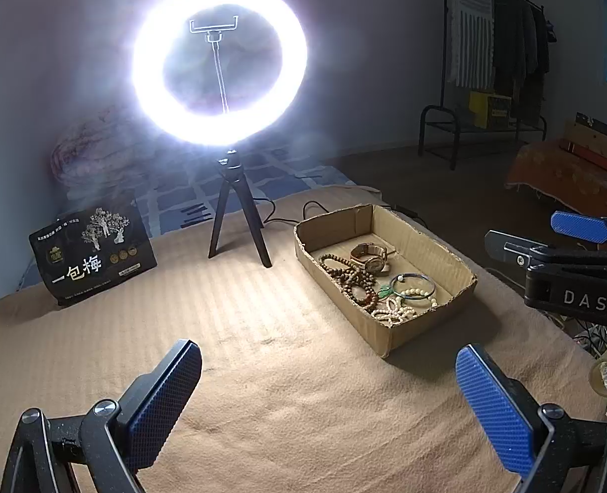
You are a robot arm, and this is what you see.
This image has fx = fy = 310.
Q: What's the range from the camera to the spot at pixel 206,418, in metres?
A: Looks like 0.300 metres.
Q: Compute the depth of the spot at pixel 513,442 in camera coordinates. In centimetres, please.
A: I'd estimate 5.6 centimetres.
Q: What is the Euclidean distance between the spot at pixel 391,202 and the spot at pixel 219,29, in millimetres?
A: I get 1208 millimetres.
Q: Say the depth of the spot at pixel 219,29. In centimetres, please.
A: 35.3 centimetres from the camera.
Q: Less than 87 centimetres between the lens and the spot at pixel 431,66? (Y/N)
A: N
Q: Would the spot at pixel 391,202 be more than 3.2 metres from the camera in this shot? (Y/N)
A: N
